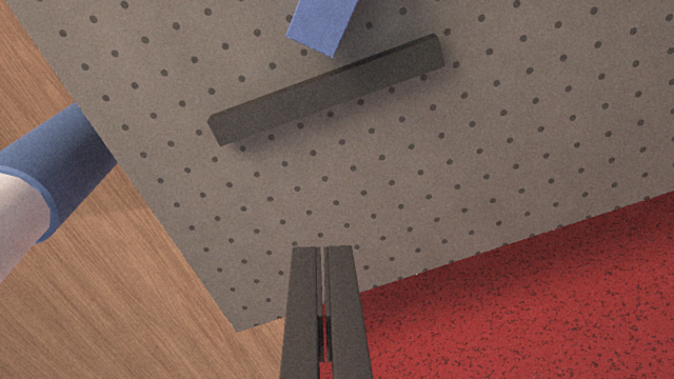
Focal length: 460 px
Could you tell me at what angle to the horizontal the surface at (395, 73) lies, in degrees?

0

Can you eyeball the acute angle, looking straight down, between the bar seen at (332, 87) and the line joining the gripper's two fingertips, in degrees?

19

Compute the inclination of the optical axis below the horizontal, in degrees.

61

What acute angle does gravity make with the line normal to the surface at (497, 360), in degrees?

90

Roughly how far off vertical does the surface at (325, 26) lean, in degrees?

90

